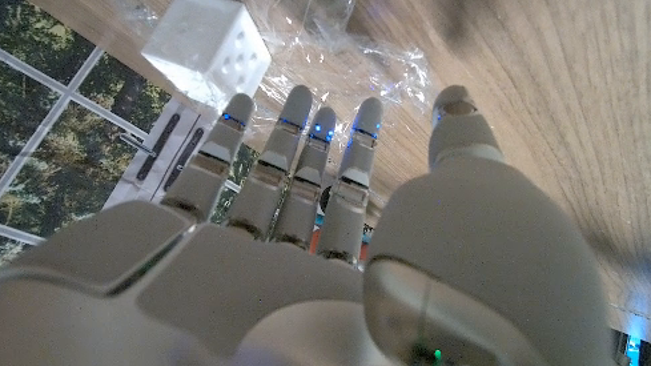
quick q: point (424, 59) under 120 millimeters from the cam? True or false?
False.
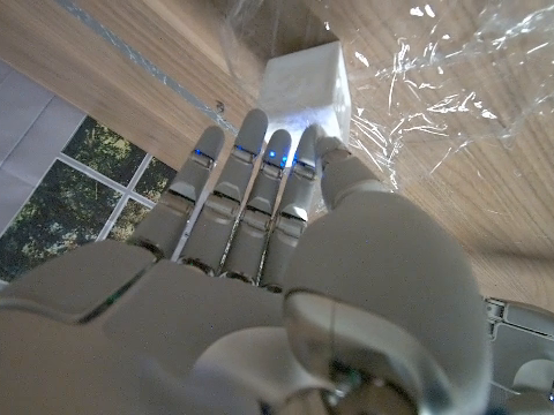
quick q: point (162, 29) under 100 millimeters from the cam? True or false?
False.
